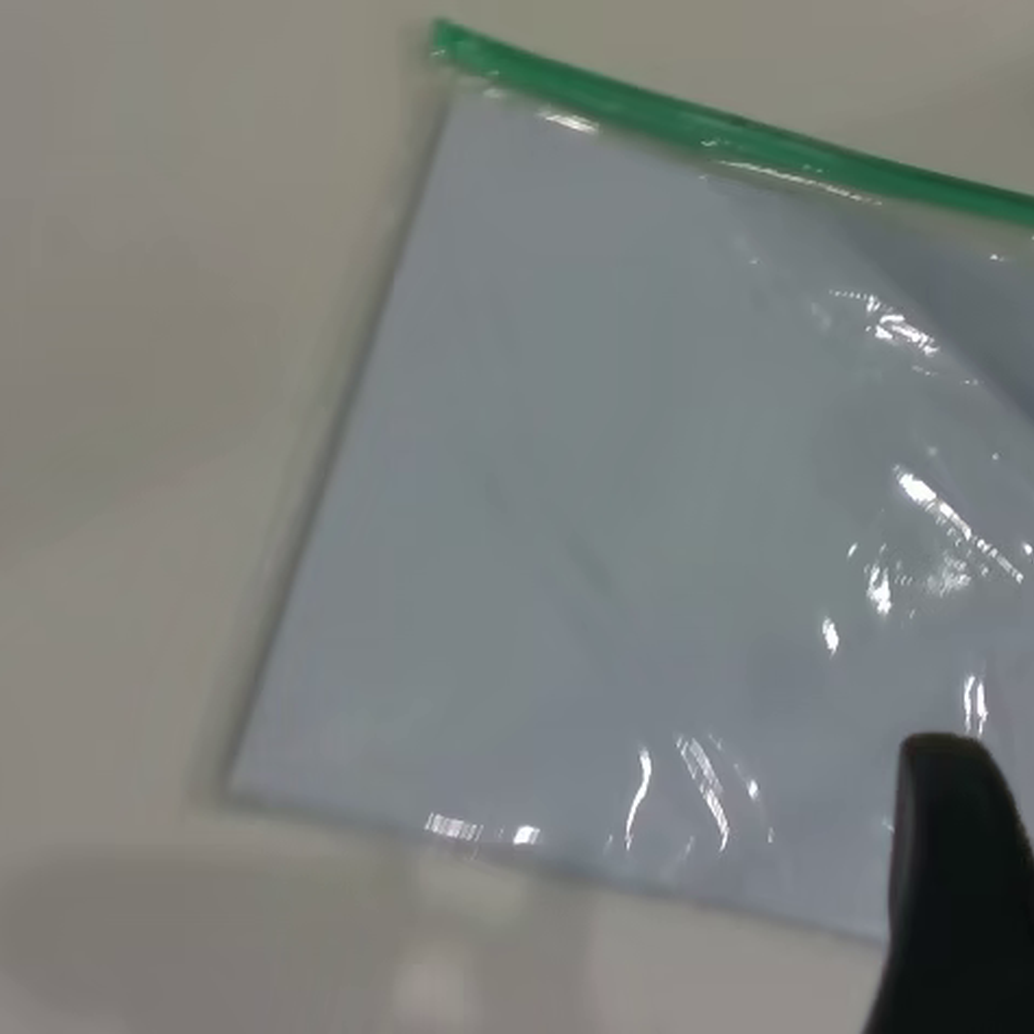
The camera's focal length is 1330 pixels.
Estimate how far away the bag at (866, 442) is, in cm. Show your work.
Actual size ≈ 23.4 cm
Opposite edges: (757, 910), (930, 172)
Apparent size = √((930 - 757)² + (910 - 172)²) = 758 px
Depth = focal length · actual size / apparent size = 1330 · 23.4 / 758 = 41.1 cm
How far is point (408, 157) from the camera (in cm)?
40.0
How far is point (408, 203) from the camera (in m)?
0.40
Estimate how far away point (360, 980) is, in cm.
33.6
